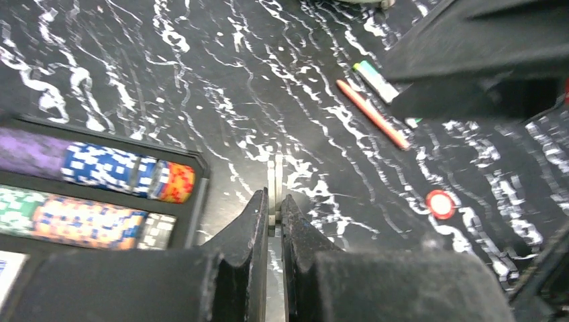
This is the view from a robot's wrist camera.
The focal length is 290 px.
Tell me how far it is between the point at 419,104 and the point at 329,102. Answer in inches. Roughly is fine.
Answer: 9 inches
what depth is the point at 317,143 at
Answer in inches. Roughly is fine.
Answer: 15 inches
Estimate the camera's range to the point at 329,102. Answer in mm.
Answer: 413 millimetres
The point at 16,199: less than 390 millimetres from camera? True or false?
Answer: true
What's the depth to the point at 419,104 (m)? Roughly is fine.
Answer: 0.20 metres
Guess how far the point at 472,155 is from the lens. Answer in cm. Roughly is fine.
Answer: 43 centimetres
